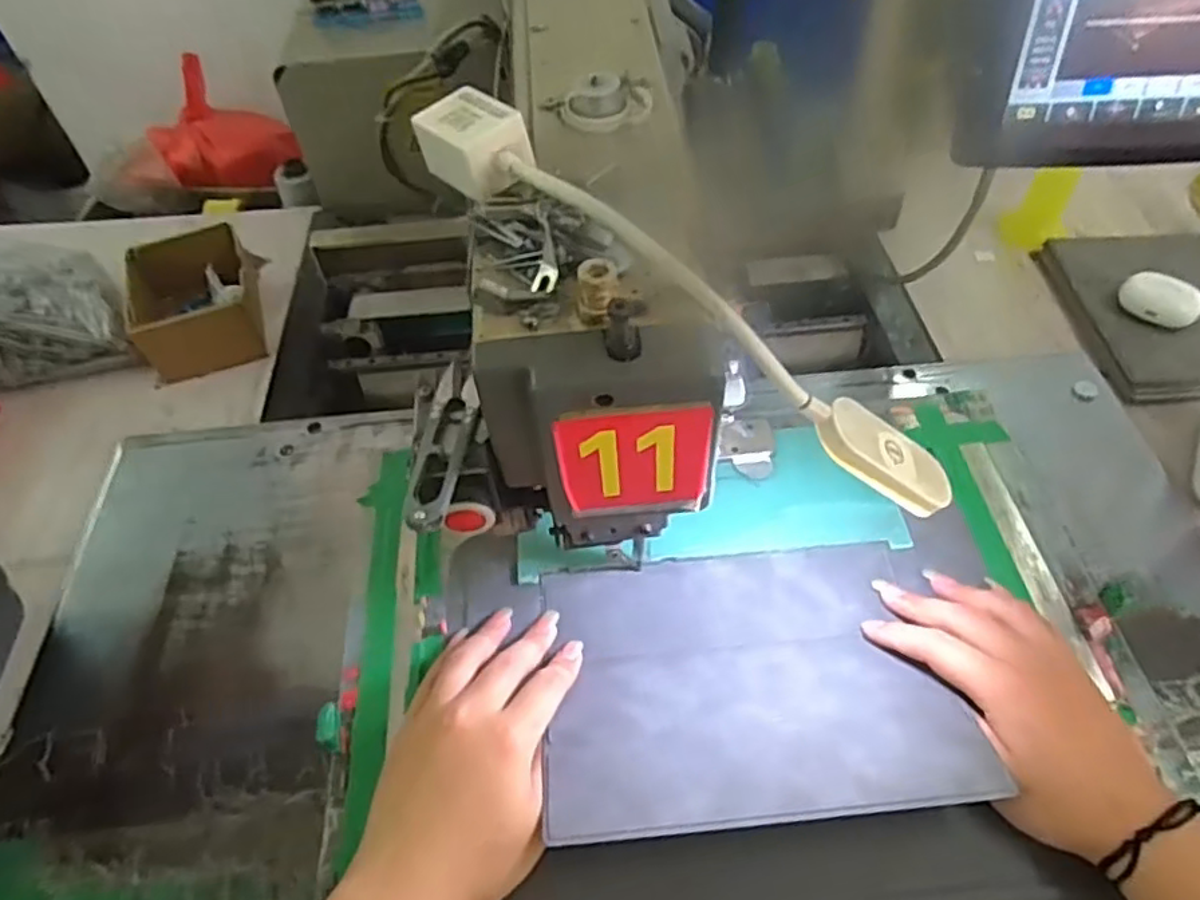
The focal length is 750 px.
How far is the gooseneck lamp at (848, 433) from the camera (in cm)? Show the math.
Endpoints: (418, 111), (951, 495)
True size ≈ 30.7 cm
Apparent size = √((951 − 418)² + (495 − 111)²) = 657 px
Depth = focal length × true size ÷ apparent size = 750 × 30.7 ÷ 657 = 35.0 cm
